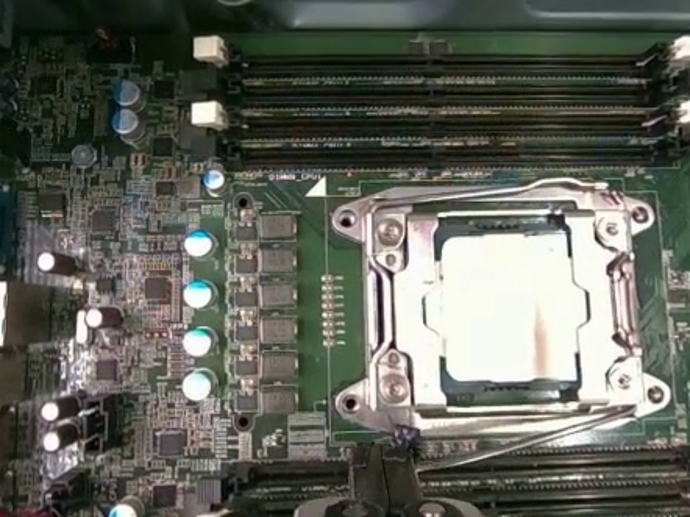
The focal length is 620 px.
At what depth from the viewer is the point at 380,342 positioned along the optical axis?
18.8 centimetres

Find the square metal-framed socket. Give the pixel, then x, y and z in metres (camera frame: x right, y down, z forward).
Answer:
(384, 310), at (0.012, 0.015, 0.188)

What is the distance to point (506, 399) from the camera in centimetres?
18.9

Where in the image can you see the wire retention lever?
(533,444)

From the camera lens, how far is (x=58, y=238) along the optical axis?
0.622 feet

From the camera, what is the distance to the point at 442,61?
19.7 cm

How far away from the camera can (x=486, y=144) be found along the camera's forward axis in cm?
19.6

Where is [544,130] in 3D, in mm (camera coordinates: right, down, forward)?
(64, -41, 197)

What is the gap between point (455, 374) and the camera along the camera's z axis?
0.606 ft

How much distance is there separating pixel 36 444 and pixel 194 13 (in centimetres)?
13.8

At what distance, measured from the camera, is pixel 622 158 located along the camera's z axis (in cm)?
19.8

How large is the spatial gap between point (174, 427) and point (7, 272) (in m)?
0.069

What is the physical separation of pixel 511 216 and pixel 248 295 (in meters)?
0.084

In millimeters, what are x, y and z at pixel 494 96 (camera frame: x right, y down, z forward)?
(48, -52, 196)

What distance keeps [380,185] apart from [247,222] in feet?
0.142

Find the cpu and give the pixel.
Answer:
[501, 310]

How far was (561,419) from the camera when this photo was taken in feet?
0.623
